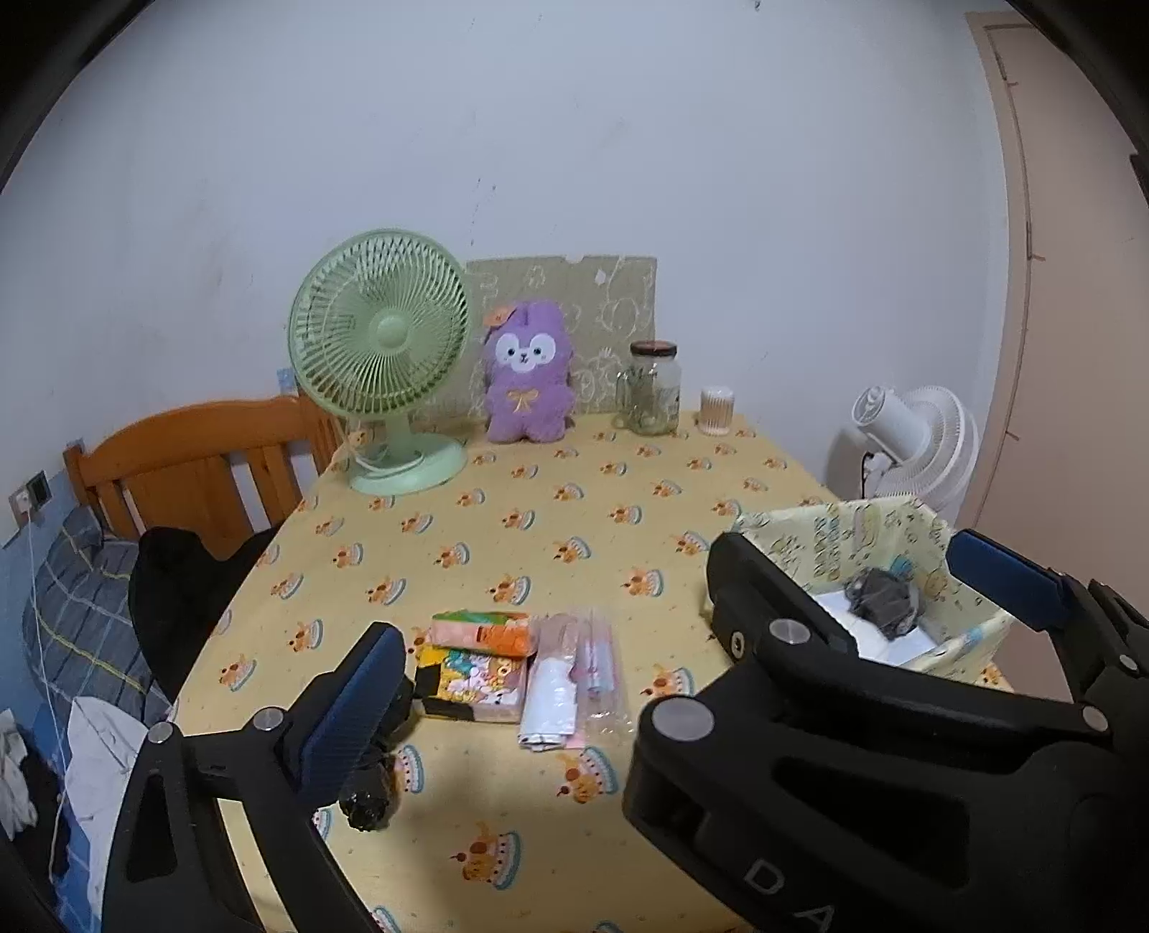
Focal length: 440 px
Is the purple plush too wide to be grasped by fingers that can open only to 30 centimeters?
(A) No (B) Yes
(A)
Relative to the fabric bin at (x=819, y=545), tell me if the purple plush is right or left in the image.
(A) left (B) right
(A)
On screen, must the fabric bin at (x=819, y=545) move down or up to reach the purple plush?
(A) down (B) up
(B)
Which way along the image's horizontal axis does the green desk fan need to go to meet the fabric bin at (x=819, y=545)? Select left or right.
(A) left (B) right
(B)
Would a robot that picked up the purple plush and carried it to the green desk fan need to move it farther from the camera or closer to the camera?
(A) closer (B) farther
(A)
